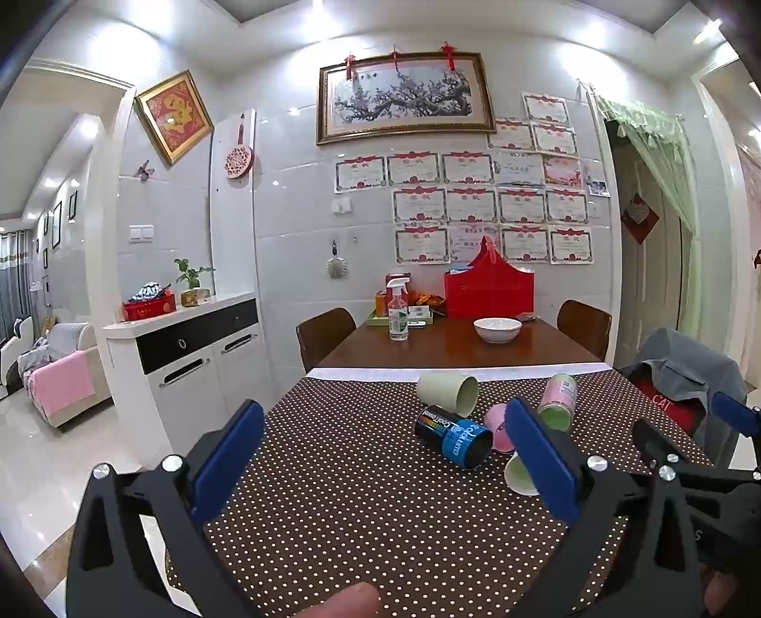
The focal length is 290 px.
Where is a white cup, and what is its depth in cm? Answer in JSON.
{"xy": [453, 391], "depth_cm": 49.4}
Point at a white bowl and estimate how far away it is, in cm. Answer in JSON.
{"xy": [500, 333], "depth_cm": 88.6}
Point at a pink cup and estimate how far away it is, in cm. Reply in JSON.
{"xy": [495, 417], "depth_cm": 41.2}
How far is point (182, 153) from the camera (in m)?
1.24
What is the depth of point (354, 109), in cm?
132.7
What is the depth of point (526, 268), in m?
1.38
